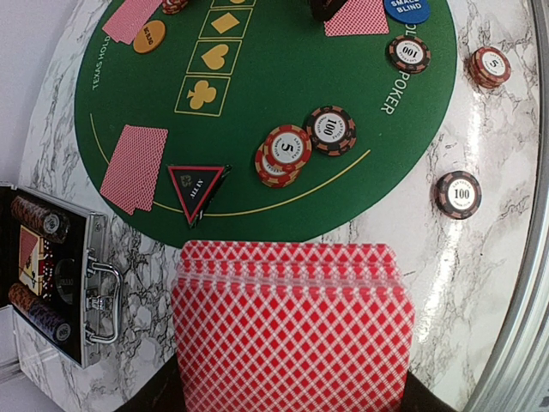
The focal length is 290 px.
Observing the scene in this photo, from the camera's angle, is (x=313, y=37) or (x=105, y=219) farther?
(x=105, y=219)

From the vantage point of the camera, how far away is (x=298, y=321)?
0.062 metres

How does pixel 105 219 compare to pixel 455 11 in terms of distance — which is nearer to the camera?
pixel 455 11

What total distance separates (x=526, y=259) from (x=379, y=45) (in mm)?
247

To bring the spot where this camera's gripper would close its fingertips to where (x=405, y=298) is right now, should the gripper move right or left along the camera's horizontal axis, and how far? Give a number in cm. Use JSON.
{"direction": "right", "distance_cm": 2.7}

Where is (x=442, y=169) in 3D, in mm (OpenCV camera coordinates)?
(142, -37, 224)

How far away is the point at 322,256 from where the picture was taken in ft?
0.232

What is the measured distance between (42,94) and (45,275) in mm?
301

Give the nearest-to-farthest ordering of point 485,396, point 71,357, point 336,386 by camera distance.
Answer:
point 336,386
point 485,396
point 71,357

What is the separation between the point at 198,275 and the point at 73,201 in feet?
1.170

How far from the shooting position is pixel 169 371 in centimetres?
7.0

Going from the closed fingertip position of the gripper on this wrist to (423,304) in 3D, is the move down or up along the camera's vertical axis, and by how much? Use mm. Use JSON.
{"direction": "down", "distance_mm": 28}

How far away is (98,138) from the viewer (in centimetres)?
30.5

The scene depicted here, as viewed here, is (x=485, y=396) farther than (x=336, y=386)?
Yes

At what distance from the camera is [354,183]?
23.9cm

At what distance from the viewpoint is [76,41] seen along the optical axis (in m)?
0.334

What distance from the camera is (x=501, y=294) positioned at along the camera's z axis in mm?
208

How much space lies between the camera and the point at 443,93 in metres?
0.221

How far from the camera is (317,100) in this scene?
9.72 inches

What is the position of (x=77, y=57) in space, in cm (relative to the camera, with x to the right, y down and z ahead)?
(-31.4, -23.9, 33.0)

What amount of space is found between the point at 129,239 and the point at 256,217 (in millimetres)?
153

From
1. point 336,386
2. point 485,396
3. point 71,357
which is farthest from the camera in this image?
point 71,357

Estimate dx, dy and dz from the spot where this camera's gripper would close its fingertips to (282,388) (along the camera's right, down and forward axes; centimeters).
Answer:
(0.0, -0.9, -2.9)

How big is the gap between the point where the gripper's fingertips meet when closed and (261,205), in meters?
0.175

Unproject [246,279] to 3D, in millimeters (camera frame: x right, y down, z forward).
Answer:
(-8, 16, 66)

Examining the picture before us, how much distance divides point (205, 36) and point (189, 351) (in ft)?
1.036

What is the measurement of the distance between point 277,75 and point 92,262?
27.9 centimetres
